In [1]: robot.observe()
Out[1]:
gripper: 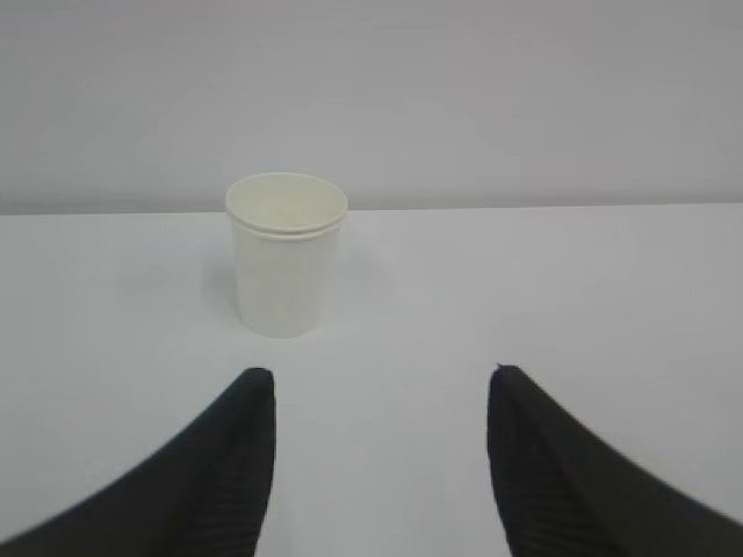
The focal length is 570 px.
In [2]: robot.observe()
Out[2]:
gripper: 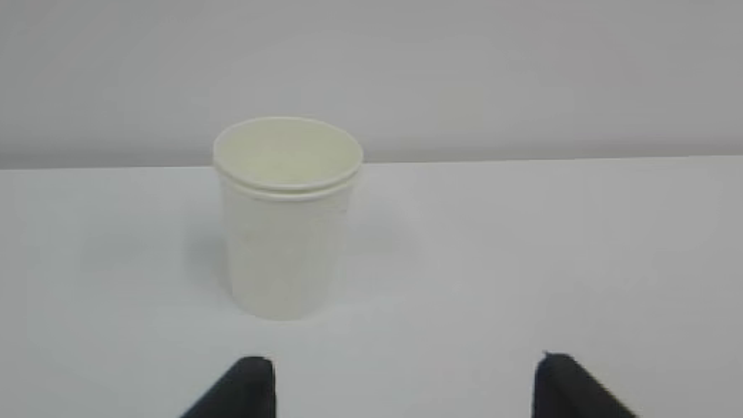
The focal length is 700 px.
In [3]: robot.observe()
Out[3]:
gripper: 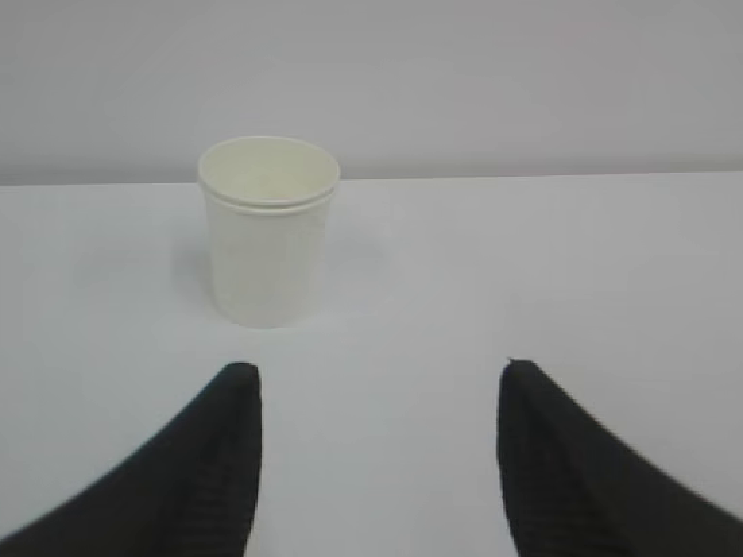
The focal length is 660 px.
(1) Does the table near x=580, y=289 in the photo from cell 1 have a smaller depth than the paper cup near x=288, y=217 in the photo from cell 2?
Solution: no
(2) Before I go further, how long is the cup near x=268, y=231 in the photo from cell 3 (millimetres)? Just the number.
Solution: 104
